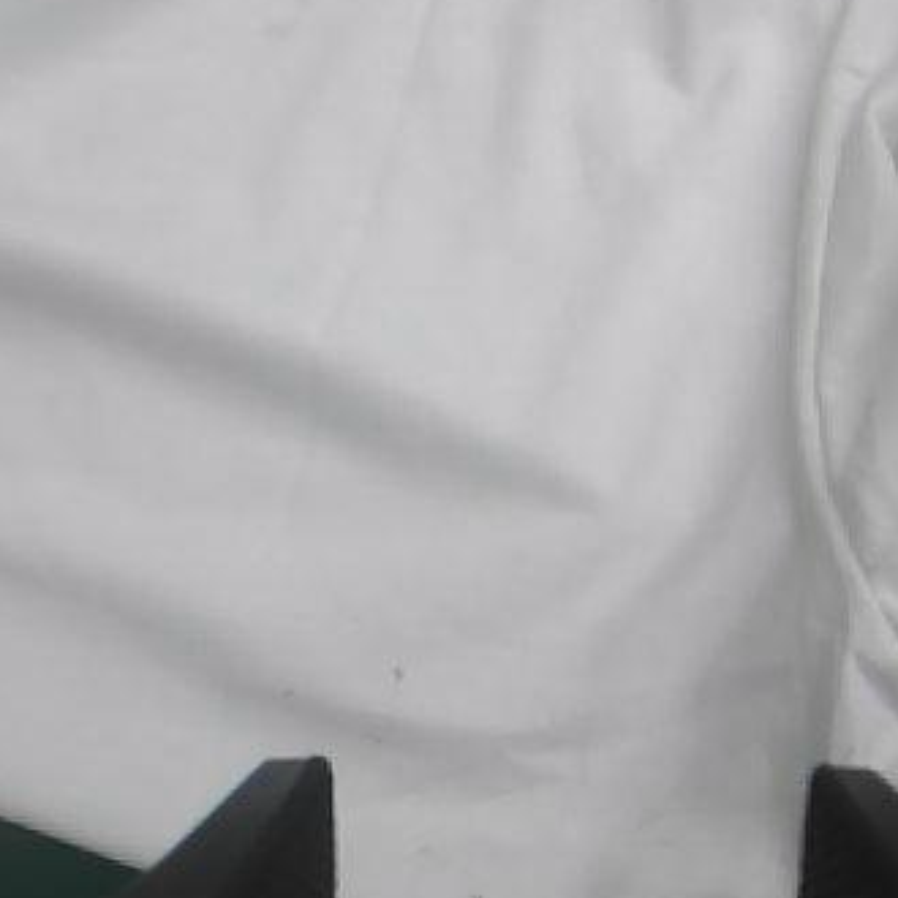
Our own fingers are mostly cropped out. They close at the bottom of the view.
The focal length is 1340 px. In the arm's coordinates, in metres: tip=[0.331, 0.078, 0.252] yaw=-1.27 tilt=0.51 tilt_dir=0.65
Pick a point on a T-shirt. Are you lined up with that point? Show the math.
T-shirt: at (496, 363)
Going straight down, the gripper lands at: (701, 748)
Offset right in the image ≈ -0.045 m
Offset up in the image ≈ 0.083 m
Image right, in the arm's axes = (cos(yaw), sin(yaw)) = (cos(-1.27), sin(-1.27)) = (0.296, -0.955)
Image up, in the arm's axes = (-sin(yaw), cos(yaw)) = (0.955, 0.296)
Move = offset right × image right + offset up × image up = -0.045 × (0.296, -0.955) + 0.083 × (0.955, 0.296) = (0.066, 0.068) m
Goal = tip + move = (0.331, 0.078) + (0.066, 0.068) = (0.397, 0.146) m
Length of the move = √(0.066² + 0.068²) = 0.095 m
Lined up (within 0.02 m)? 0.095 ≥ 0.02, so no
